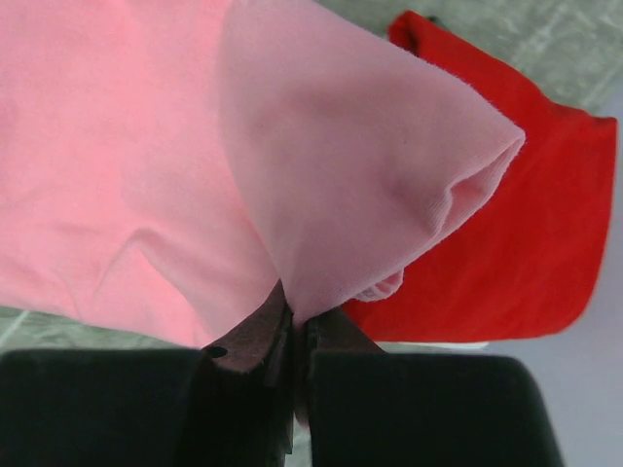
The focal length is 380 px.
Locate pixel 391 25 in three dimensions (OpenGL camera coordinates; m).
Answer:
(0.041, 0.116, -0.214)

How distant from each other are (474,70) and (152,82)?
184 mm

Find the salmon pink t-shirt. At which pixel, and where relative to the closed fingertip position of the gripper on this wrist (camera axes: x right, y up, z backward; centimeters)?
(118, 146), offset (-9.4, 6.0, -3.8)

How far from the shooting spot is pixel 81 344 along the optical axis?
26.5 centimetres

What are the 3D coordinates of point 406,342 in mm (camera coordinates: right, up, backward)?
(63, -81, -276)

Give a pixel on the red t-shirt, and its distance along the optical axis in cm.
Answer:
(506, 224), 28.3 cm

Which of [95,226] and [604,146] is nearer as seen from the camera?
[95,226]

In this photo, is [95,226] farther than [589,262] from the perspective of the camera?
No

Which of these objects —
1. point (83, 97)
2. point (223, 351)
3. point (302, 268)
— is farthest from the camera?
point (83, 97)

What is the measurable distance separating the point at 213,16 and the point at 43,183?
121 mm

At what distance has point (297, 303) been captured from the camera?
0.10 m

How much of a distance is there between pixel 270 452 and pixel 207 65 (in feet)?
0.51

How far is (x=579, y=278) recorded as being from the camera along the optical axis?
0.33 m

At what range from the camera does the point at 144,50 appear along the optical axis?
17.3 centimetres

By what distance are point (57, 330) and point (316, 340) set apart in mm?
249

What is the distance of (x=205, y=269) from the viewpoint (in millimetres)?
181

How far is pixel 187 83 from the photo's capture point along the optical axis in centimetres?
17.3

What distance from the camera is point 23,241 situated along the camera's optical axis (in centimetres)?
20.1

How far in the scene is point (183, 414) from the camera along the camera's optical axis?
31 millimetres
